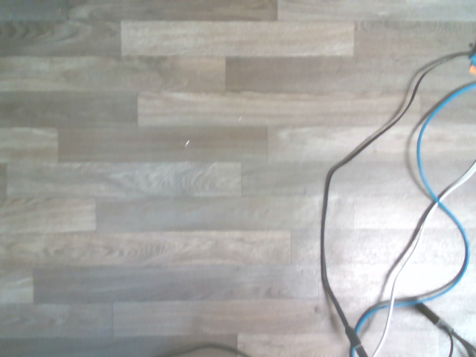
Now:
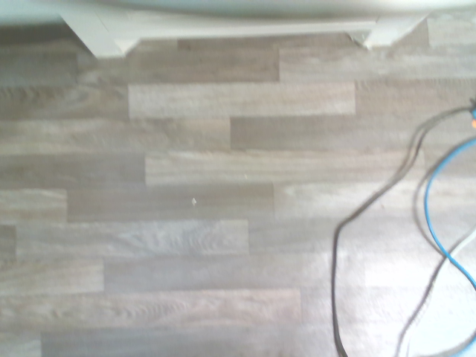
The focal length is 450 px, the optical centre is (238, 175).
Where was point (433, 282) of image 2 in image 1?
[420, 226]
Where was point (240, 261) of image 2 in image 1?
[232, 203]
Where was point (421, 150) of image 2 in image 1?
[417, 95]
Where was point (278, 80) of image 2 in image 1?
[276, 19]
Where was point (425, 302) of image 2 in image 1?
[412, 244]
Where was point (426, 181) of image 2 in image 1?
[420, 126]
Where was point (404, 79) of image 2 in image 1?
[404, 22]
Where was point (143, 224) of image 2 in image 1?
[136, 165]
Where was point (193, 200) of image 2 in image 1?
[187, 142]
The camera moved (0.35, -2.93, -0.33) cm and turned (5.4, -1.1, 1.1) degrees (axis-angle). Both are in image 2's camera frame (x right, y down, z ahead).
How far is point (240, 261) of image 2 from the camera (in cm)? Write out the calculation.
Same point in image 1: (232, 203)
Lens distortion: small
With the camera's turn undone = (232, 203) rotated by (-5.4, 1.1, -1.1) degrees = (242, 246)
Parallax in y = 246 - 261 = -15 px
Pixels from centre = 246 - 175 = 71 px
Depth = (focal length * move down - pixels from centre * move ahead) / parallax = (450 * (-2.93) - 71 * (-0.33)) / (-15) = (-1318.5 - (-23.43)) / (-15) = -1295.07 / (-15) = 86.3 cm
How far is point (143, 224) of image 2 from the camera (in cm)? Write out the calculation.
Same point in image 1: (136, 165)
Lens distortion: small
With the camera's turn undone = (136, 165) rotated by (-5.4, 1.1, -1.1) degrees = (145, 209)
Parallax in y = 209 - 224 = -15 px
Pixels from centre = 209 - 175 = 34 px
Depth = (focal length * move down - pixels from centre * move ahead) / parallax = (450 * (-2.93) - 34 * (-0.33)) / (-15) = (-1318.5 - (-11.22)) / (-15) = -1307.28 / (-15) = 87.2 cm
